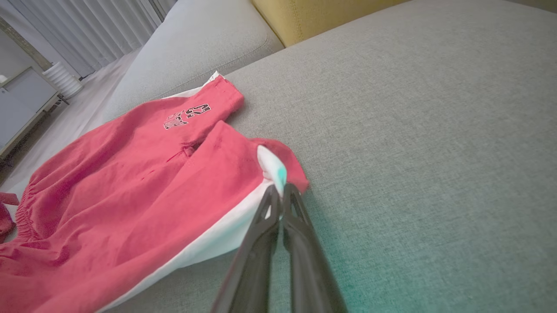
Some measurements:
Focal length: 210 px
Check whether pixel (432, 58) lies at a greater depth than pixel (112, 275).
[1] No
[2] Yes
[2] Yes

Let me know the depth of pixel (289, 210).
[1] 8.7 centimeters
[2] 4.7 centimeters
[1] 8.7 centimeters

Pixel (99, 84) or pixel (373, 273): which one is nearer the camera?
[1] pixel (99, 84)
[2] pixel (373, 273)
[2] pixel (373, 273)

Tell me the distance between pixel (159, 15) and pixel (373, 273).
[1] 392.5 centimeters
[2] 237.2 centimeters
[1] 392.5 centimeters

